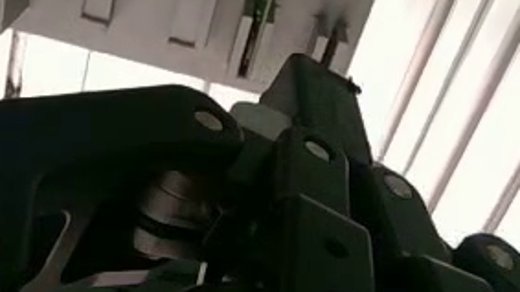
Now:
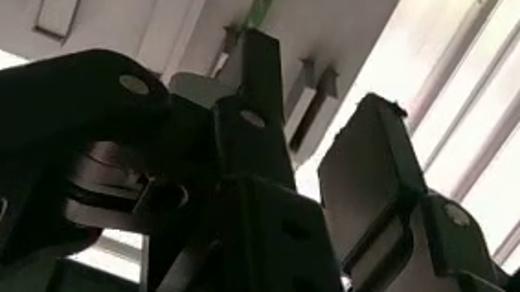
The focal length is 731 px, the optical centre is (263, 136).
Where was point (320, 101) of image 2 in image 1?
[334, 46]
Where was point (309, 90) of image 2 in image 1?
[322, 38]
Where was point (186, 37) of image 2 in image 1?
[211, 9]
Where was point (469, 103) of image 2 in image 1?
[469, 37]
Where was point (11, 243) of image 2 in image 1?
on the gripper
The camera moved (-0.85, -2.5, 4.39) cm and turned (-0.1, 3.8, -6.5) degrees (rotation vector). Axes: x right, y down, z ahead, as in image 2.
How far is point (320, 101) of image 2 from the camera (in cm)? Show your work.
In image 1: (334, 46)
Lens distortion: small
With the camera's turn undone = (334, 46) rotated by (0.1, -3.8, 6.5) degrees = (295, 51)
Disparity in y = 51 - 101 = -50 px
Pixels from centre = 51 - 136 = -85 px
Depth = (focal length × move down - pixels from centre × move ahead) / disparity = (731 × (-2.5) - (-85) × 4.39) / (-50) = (-1827.5 - (-373.15)) / (-50) = -1454.35 / (-50) = 29.1 cm
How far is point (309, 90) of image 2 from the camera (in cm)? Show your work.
In image 1: (322, 38)
Lens distortion: small
With the camera's turn undone = (322, 38) rotated by (0.1, -3.8, 6.5) degrees = (284, 42)
Disparity in y = 42 - 90 = -48 px
Pixels from centre = 42 - 136 = -94 px
Depth = (focal length × move down - pixels from centre × move ahead) / disparity = (731 × (-2.5) - (-94) × 4.39) / (-48) = (-1827.5 - (-412.66)) / (-48) = -1414.84 / (-48) = 29.5 cm
